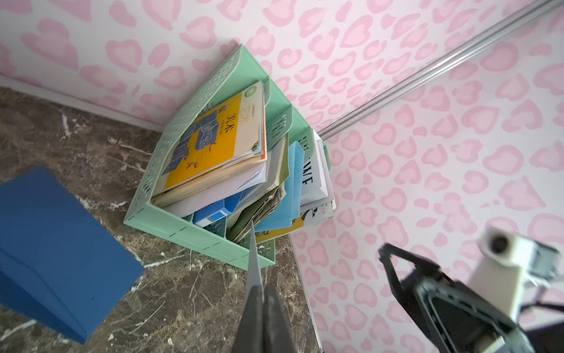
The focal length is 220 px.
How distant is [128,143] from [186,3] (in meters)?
0.271

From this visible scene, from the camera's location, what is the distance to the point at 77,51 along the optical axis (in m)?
0.319

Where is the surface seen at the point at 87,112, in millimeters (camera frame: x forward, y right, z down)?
(380, -367, -113)

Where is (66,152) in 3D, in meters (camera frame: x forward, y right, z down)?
(0.333, -0.358, -0.037)

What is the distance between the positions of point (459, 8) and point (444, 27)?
0.130 ft

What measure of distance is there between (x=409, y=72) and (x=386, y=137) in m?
0.188

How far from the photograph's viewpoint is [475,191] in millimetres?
633

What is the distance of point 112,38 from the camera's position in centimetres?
32.3

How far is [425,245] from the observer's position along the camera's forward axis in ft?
2.234

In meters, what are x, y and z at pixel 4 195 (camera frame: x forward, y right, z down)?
(0.259, -0.368, 0.024)

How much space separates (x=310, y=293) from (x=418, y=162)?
56.2 cm

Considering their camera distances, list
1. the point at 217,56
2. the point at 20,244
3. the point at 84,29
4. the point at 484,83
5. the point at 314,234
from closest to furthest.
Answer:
the point at 20,244, the point at 84,29, the point at 217,56, the point at 484,83, the point at 314,234

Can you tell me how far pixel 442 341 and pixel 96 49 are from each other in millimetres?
570

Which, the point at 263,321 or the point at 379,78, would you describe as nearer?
the point at 263,321

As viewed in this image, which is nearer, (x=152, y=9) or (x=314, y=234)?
(x=152, y=9)

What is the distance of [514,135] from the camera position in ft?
1.977

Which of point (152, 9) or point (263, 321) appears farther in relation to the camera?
point (152, 9)

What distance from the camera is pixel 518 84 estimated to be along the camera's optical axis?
605 mm

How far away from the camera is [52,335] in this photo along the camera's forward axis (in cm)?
25.4

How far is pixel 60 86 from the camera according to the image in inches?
13.95

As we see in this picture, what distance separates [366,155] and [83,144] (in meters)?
0.768

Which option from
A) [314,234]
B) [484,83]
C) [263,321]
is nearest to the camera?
[263,321]

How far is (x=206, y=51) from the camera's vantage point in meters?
0.404
